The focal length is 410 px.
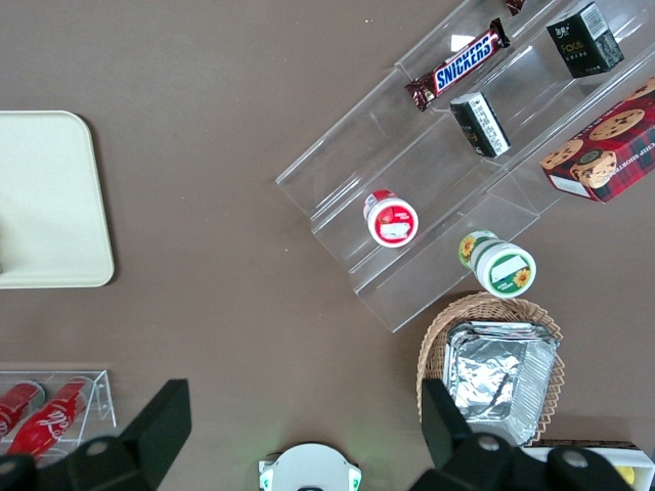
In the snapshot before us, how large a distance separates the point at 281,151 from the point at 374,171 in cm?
13.3

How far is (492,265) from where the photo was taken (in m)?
0.384

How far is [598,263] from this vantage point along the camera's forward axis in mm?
636

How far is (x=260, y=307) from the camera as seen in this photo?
2.102ft

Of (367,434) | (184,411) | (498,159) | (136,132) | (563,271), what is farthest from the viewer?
(367,434)

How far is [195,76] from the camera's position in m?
0.537

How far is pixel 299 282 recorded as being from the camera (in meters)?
0.631

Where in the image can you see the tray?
[52,193]

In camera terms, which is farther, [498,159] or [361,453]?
[361,453]

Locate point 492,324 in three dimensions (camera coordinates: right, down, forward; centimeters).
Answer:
(23.8, 12.3, 60.9)

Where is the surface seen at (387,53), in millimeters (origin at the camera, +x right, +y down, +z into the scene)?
(71, -249, 537)

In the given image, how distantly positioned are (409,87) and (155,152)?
1.159ft

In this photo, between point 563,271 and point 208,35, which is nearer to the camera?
point 208,35

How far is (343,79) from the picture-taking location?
0.545 m

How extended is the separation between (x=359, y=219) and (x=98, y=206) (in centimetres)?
37.2

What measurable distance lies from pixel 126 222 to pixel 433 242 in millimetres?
441

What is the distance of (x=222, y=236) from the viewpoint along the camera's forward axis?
60.3 cm

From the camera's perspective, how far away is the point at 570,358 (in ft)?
2.259
